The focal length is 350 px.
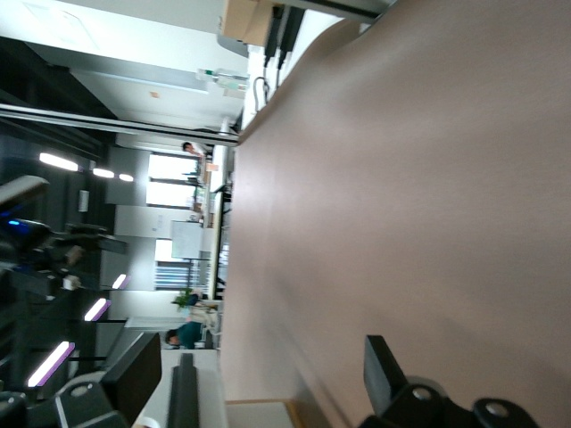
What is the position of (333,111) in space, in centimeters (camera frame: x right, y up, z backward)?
(5.6, 12.7, -42.4)

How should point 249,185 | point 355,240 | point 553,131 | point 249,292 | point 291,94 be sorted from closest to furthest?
1. point 553,131
2. point 355,240
3. point 291,94
4. point 249,292
5. point 249,185

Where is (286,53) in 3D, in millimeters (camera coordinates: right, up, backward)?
(-2, 344, -727)

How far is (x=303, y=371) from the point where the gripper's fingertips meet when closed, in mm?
332

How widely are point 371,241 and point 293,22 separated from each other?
0.531 m

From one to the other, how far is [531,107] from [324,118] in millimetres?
306

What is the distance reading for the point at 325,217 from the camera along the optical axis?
427 mm

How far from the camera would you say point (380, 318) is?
0.283 metres

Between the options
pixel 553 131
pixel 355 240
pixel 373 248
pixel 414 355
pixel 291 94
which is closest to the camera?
pixel 553 131

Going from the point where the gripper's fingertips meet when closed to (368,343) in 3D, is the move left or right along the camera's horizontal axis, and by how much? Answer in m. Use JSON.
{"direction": "right", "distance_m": 0.043}

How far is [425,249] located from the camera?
0.768ft

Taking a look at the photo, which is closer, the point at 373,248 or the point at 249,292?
the point at 373,248

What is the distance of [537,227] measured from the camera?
0.510ft

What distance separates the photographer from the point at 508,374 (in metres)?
0.164

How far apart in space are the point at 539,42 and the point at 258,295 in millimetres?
705

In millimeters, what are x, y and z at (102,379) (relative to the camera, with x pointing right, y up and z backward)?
(-62, -55, -114)

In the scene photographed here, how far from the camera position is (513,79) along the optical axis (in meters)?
0.175

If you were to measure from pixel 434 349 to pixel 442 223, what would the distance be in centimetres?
8.0

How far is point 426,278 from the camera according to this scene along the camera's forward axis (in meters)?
0.230

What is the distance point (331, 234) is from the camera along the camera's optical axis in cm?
40.4

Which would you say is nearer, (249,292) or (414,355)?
(414,355)

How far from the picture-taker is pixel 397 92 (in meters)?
0.283

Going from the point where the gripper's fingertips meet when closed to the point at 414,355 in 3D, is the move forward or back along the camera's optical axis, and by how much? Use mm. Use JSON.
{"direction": "forward", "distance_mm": 72}

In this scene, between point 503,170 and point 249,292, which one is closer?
point 503,170

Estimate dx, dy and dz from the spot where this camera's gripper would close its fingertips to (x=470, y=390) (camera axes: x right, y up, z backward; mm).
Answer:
(110, -35, -21)

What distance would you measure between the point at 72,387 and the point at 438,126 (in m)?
0.237

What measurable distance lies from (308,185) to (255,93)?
0.726 m
